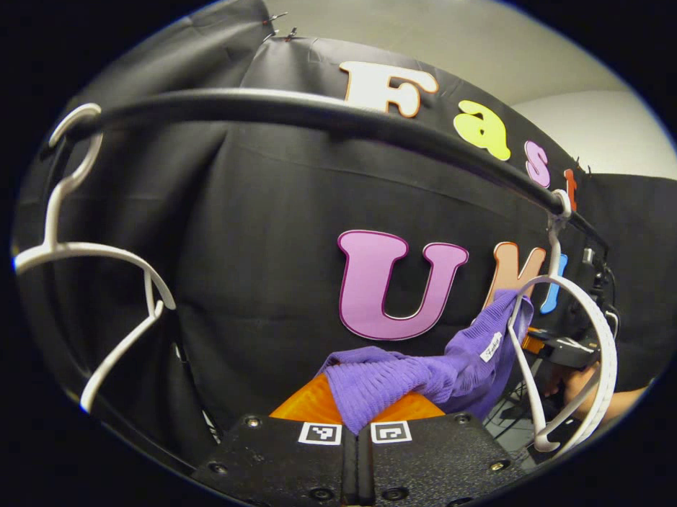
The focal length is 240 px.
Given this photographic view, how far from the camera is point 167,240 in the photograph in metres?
0.306

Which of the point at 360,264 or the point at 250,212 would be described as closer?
the point at 250,212

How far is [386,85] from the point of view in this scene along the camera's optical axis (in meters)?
0.434

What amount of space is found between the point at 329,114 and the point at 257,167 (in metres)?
0.391

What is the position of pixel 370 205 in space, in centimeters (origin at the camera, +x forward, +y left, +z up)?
(47.0, -6.7, 11.4)

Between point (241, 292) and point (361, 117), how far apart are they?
1.310ft

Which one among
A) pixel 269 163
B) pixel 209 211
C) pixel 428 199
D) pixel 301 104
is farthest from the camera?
pixel 428 199

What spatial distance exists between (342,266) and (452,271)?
0.866 feet

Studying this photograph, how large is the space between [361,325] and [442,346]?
0.806 ft

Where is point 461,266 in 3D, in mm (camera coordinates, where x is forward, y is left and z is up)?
(503, -299, -36)

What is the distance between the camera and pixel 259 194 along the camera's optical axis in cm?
41.2

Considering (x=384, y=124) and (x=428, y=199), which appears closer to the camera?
(x=384, y=124)

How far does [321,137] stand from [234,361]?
22.28 inches

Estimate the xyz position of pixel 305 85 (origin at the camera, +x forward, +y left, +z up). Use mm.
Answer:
(415, 91, 466)

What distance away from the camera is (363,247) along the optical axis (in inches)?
18.55

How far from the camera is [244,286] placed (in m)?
0.400

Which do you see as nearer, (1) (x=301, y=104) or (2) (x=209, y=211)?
(1) (x=301, y=104)

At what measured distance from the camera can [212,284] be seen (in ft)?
1.233

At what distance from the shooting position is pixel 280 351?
0.422 m

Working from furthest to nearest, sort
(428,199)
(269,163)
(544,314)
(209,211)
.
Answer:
(544,314), (428,199), (269,163), (209,211)

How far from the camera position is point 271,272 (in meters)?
0.421

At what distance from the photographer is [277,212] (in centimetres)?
42.8

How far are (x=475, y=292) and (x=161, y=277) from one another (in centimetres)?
69.5
